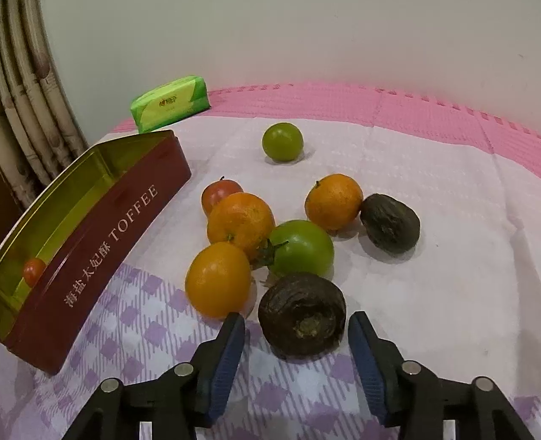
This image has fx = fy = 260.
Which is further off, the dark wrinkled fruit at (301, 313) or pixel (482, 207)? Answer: pixel (482, 207)
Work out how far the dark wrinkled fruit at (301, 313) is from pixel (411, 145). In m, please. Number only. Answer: 0.213
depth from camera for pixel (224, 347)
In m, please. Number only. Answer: 0.087
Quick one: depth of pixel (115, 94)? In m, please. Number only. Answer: 0.657
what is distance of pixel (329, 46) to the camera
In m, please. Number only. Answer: 0.351
